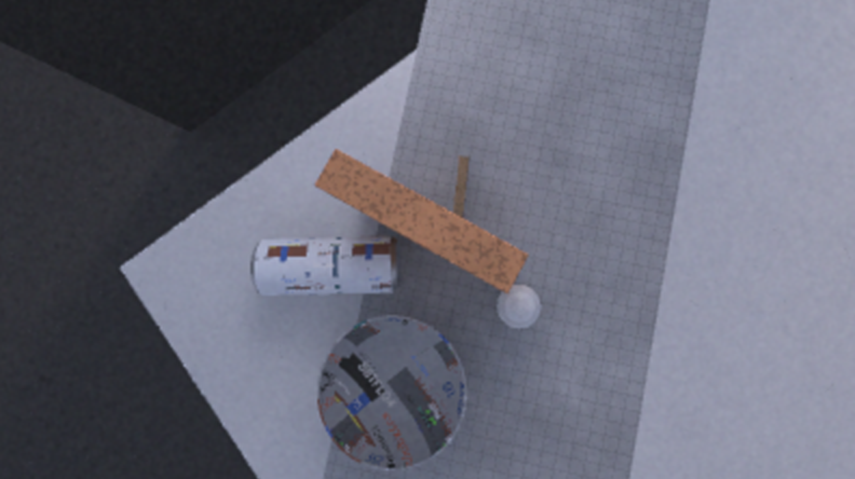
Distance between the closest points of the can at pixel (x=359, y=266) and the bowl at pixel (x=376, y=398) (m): 0.021
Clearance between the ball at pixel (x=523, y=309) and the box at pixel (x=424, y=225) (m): 0.008
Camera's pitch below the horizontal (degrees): 86
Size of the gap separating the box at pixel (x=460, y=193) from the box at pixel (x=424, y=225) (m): 0.008
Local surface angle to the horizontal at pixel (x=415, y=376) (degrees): 0
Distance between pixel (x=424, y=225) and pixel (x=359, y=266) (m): 0.163
